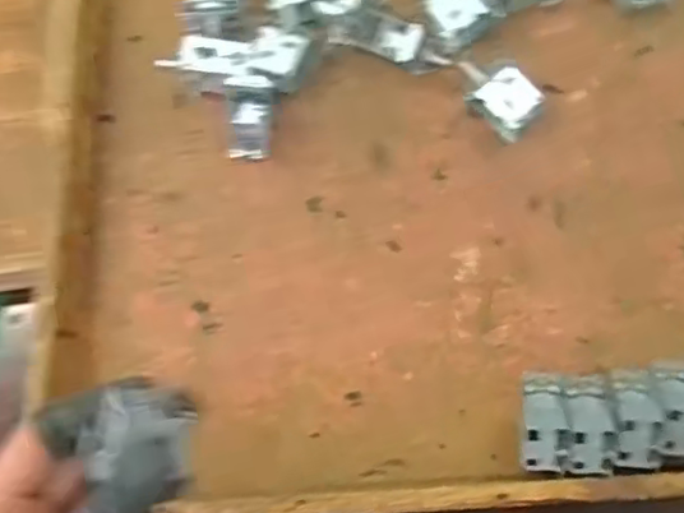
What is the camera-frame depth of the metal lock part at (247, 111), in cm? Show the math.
Opposite edges: (249, 73), (256, 160)
True span across the view ≈ 5.4 cm
Apparent span = √((256 − 249)² + (160 − 73)²) = 87 px
Focal length ≈ 780 px
Depth = focal length × true span / apparent span = 780 × 5.4 / 87 = 48.4 cm
